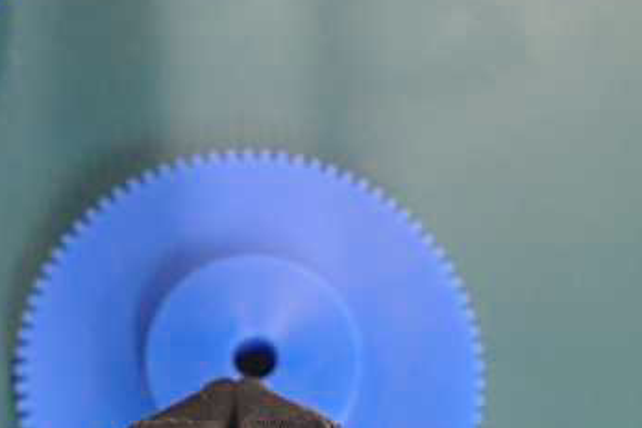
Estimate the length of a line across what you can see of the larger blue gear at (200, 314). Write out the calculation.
Physical size ≈ 12.1 cm
Edges: (26, 309), (474, 323)
Apparent size = √((474 - 26)² + (323 - 309)²) = 448 px
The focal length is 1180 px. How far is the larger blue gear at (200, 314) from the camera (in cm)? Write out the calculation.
Depth = focal length · physical size / apparent size = 1180 · 12.1 / 448 = 31.9 cm
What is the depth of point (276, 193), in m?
0.327
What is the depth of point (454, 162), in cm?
34.8
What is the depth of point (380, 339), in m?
0.317
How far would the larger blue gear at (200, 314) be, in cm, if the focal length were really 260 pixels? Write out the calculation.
Depth = focal length · physical size / apparent size = 260 · 12.1 / 448 = 7.0 cm
